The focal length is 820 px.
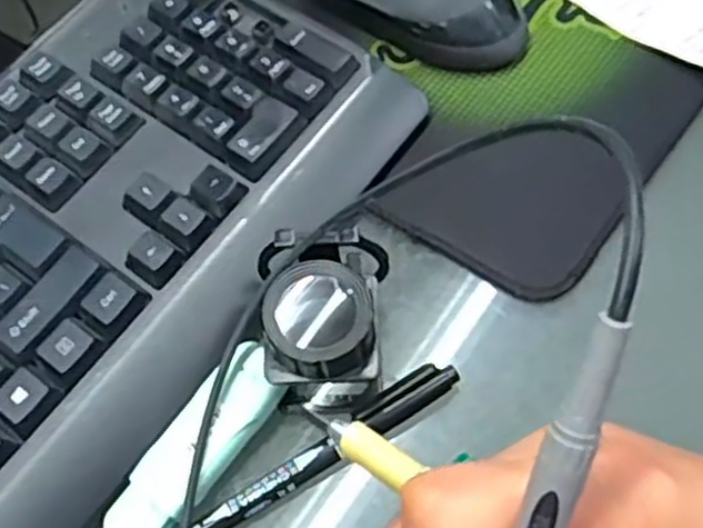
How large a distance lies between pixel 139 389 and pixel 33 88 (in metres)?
0.14

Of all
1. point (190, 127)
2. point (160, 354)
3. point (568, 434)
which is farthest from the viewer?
point (190, 127)

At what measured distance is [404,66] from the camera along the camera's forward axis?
0.39 metres

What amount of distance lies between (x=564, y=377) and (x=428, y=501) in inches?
6.10

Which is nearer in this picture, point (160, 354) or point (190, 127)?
point (160, 354)

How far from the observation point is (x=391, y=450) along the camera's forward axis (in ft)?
0.65

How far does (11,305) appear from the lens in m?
0.30

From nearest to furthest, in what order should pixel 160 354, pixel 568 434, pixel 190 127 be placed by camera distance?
pixel 568 434 < pixel 160 354 < pixel 190 127

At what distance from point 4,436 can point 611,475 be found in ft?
0.69

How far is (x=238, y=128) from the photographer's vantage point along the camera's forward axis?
0.34 meters

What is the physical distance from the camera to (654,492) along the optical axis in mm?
178

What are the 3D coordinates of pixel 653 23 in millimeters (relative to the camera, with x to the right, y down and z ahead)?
(140, -112, 397)

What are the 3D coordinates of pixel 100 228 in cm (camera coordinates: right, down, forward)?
(-10.2, -1.4, 32.6)

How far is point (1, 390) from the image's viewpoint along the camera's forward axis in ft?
0.95

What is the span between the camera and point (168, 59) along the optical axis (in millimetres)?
357

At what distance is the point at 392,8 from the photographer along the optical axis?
377mm

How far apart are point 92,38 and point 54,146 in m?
0.06

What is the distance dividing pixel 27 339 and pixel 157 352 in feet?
0.16

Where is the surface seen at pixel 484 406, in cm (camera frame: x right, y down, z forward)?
(4.9, 5.4, 31.2)

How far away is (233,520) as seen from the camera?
11.33 inches

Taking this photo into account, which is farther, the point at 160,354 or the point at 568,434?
the point at 160,354

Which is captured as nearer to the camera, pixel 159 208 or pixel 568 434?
pixel 568 434

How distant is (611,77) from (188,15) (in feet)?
0.64
